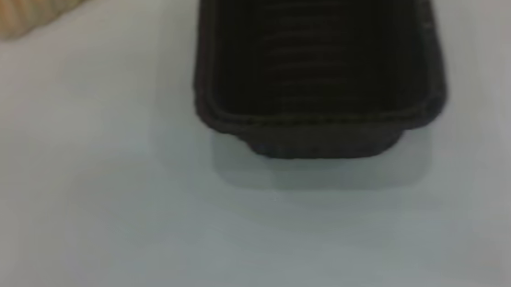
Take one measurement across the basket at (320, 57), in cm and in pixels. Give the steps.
True size ≈ 19.5 cm
Edges: (197, 62), (442, 62)
Size in the image = 442 - 197 = 245 px
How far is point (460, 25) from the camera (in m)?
0.588
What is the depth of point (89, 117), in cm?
56.4
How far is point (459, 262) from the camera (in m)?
0.469
